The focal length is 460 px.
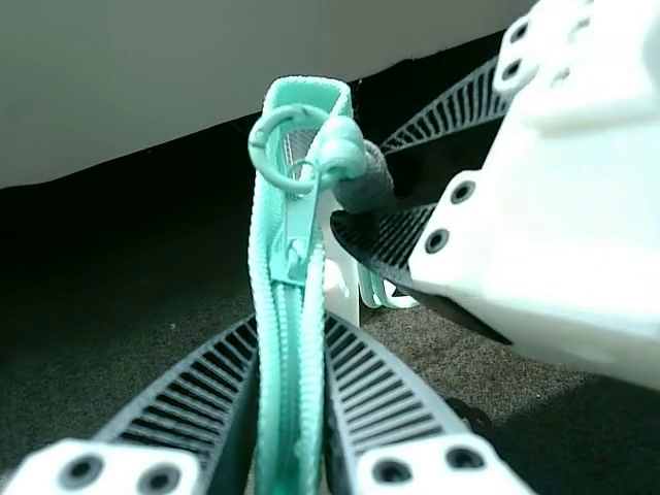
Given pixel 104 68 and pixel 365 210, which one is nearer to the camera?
pixel 365 210

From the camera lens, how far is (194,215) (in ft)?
1.350

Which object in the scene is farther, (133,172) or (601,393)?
(133,172)

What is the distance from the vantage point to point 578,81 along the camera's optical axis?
0.089 meters

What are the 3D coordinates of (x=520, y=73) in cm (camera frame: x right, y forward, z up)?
(4.7, 11.6, 4.3)

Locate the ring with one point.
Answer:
[284,145]

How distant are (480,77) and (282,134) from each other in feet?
0.208

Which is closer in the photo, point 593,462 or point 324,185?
point 324,185

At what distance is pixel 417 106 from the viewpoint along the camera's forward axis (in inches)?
18.58

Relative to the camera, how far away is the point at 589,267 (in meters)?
0.079

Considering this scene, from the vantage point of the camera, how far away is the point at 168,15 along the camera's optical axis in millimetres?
371

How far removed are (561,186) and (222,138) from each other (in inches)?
16.66

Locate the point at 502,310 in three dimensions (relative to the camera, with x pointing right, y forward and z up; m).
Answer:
(0.034, 0.092, -0.013)

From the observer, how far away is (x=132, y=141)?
0.438m

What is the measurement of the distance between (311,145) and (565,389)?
25.9cm

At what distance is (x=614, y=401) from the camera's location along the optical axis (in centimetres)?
29.7

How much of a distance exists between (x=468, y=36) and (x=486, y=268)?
481mm

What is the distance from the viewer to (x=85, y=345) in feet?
1.111
